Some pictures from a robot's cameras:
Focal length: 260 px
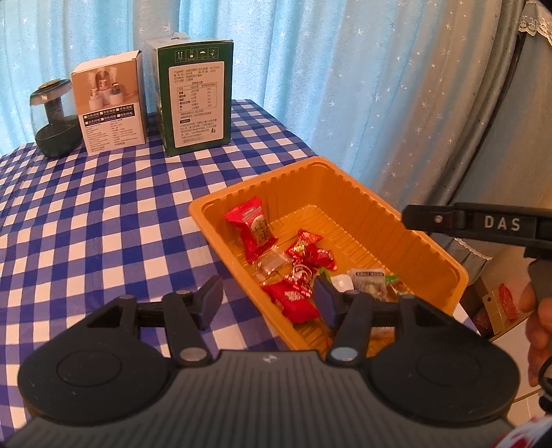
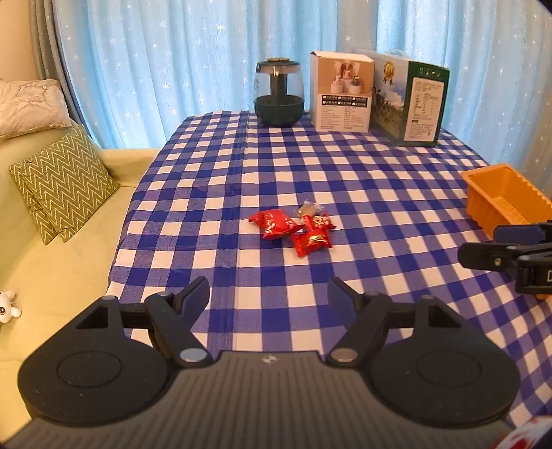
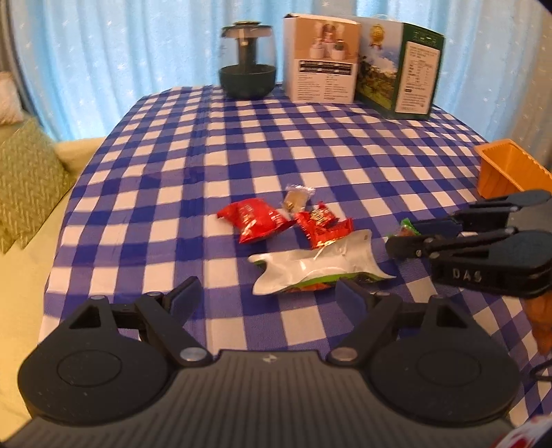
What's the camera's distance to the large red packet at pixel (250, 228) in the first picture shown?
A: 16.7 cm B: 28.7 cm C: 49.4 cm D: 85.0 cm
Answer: B
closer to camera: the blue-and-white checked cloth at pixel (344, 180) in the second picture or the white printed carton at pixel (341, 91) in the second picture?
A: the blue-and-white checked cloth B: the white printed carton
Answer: A
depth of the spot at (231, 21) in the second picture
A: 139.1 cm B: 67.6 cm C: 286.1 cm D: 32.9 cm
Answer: B
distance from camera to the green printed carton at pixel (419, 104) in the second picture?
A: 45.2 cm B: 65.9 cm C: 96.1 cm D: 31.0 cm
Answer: A
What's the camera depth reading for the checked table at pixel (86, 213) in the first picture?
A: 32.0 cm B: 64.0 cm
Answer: A
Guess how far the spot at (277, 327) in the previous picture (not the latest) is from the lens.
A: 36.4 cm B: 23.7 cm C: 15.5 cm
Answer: B
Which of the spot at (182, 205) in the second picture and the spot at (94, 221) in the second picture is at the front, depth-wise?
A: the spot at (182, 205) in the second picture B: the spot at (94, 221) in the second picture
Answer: A
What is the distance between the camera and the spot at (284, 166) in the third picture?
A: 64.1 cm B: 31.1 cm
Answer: B
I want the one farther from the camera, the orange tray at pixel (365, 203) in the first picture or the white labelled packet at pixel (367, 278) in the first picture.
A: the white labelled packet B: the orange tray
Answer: B
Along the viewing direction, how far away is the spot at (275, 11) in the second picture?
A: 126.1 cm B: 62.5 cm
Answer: B
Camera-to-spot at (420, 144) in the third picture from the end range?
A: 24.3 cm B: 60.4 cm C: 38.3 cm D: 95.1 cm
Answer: D
